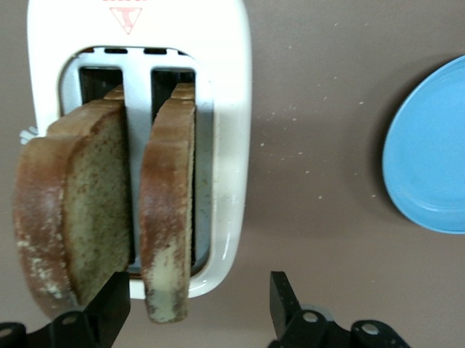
- I need to point straight at the blue plate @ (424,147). How much left/right, how much up/down?
[a] left 9.3 inches, up 2.8 inches
[b] left 9.3 inches, down 2.8 inches
[c] right 9.3 inches, down 2.8 inches
[d] right 9.3 inches, up 2.8 inches
- d
- For alignment with the slice @ (166,172), how much vertical motion in the tool frame does the gripper need?
[a] down 2.5 inches
[b] up 2.5 inches
- b
- how far do I still have to push forward to be even with the blue plate
[a] 10.9 inches
[b] 6.8 inches
[c] 4.3 inches
[d] 2.7 inches
- b
